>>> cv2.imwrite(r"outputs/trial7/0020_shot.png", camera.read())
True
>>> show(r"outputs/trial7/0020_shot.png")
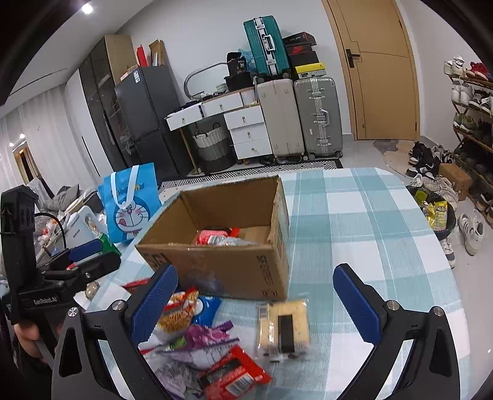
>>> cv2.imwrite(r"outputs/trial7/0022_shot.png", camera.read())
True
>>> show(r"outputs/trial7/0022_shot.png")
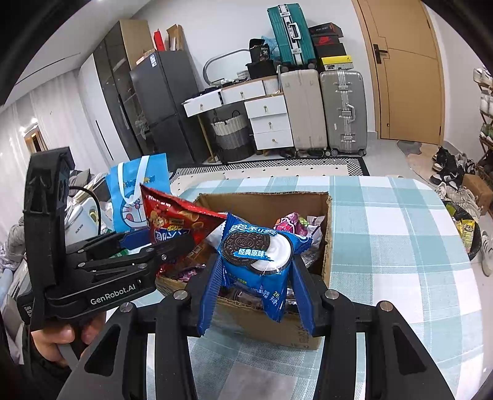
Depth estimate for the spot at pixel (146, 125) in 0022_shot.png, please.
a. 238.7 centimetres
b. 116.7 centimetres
a
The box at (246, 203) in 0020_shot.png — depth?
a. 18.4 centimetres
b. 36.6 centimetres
b
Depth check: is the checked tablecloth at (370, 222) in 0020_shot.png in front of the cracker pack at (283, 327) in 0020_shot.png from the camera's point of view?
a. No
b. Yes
a
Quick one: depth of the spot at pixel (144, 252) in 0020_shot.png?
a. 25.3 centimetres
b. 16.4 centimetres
a
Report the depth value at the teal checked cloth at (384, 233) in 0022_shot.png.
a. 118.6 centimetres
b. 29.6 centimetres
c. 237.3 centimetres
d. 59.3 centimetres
b
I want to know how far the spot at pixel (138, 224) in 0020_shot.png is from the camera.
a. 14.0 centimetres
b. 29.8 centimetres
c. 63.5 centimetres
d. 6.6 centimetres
c
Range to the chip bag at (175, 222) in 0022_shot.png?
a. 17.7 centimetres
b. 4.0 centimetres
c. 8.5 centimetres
a
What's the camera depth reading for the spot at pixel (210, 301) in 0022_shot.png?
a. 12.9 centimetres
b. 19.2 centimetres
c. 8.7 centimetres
c
